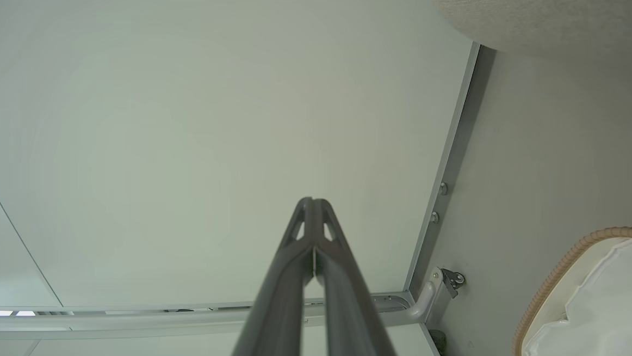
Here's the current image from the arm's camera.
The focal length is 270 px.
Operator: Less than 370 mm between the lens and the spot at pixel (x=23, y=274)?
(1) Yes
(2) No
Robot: 2
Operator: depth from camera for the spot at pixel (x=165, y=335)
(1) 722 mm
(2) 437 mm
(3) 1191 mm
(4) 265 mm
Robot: 1
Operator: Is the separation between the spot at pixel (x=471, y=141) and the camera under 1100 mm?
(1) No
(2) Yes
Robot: 2
